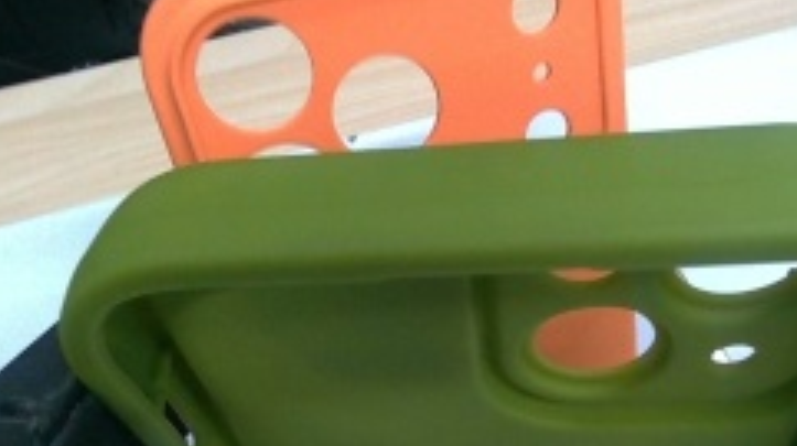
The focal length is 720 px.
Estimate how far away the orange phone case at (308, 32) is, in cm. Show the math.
True size ≈ 7.2 cm
Endpoints: (139, 45), (621, 9)
Size in the image = √((621 - 139)² + (45 - 9)²) = 483 px
Depth = focal length · true size / size in the image = 720 · 7.2 / 483 = 10.7 cm
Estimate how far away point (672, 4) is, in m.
0.329
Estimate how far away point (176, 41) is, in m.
0.101
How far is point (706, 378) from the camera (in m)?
0.077
